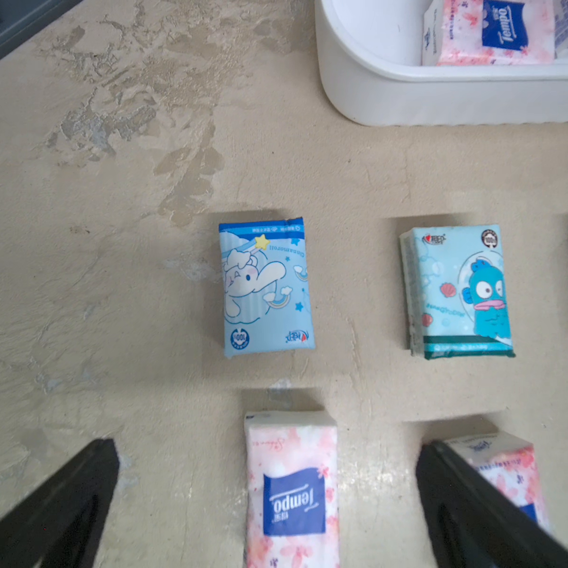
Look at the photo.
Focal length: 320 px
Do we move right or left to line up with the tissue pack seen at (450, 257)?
Hmm, right.
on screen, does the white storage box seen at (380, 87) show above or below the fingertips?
The white storage box seen at (380, 87) appears above the fingertips in the camera image.
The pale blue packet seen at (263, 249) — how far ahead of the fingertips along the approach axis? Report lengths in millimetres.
Around 106 millimetres forward.
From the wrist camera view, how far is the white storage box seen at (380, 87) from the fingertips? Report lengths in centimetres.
16.8 centimetres away.
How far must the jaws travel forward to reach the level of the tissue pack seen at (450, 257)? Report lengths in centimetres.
Around 10.6 centimetres to go.
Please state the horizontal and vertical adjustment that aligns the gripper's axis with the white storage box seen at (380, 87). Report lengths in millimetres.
Shift 58 millimetres right and 95 millimetres up.
